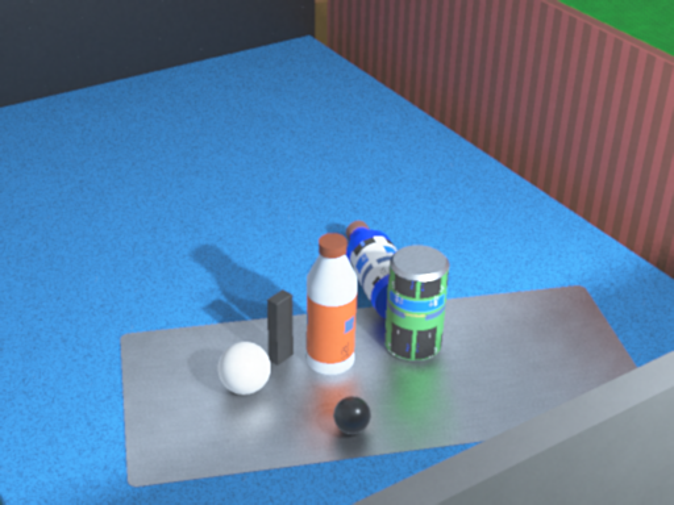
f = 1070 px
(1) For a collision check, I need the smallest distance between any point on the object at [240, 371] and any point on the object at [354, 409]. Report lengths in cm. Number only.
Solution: 9
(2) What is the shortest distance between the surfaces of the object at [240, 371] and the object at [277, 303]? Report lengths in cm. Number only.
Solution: 2
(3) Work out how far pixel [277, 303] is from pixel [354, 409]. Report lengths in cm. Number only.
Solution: 15
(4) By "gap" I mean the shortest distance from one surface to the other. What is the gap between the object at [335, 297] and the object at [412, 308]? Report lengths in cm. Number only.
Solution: 4
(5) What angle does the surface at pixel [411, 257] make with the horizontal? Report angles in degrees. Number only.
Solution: 0
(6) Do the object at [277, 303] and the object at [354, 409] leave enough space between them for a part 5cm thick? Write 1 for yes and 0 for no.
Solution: 1
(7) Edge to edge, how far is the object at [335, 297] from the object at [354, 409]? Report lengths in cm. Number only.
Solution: 7
